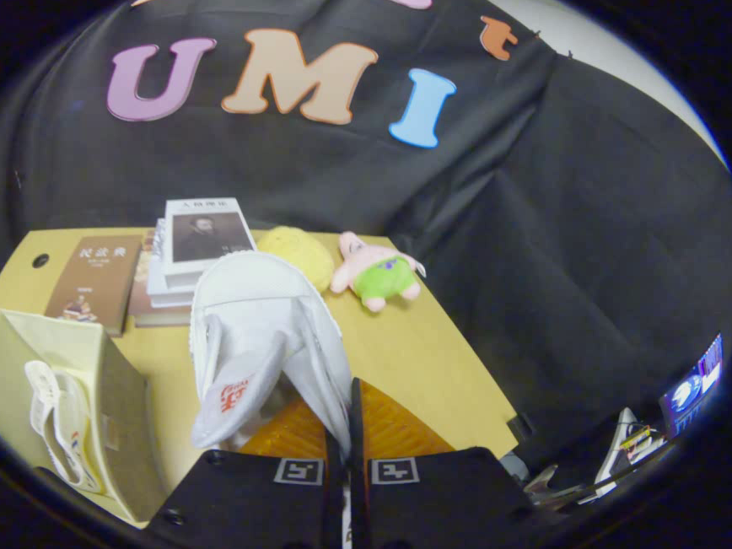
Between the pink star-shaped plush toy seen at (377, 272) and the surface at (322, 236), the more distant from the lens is the surface at (322, 236).
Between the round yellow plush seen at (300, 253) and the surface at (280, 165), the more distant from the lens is the surface at (280, 165).
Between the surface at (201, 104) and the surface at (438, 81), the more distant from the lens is the surface at (438, 81).
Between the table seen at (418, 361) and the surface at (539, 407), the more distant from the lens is the surface at (539, 407).
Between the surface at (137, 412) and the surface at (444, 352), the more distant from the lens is the surface at (444, 352).
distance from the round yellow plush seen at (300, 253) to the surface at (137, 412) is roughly 43 centimetres
